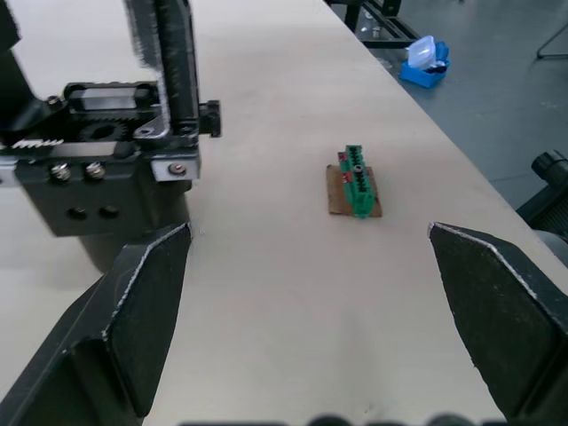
width of the small green connector in scene:
14 mm.
